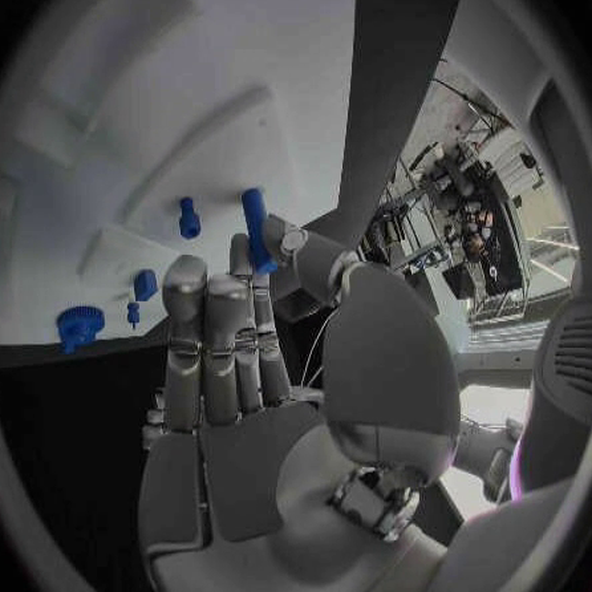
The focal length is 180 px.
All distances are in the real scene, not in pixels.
direct distance the point at x=312, y=222–the point at x=215, y=142	7 in
the point at x=312, y=222 rearward offset from the point at x=215, y=142	6 in
range the point at x=193, y=185 to the point at x=319, y=206	6 in
sensor-to-point at x=319, y=206 distance	8 in
the point at x=240, y=189 observed depth	5 in
the point at x=213, y=211/the point at x=193, y=185 closer to camera	The point at x=193, y=185
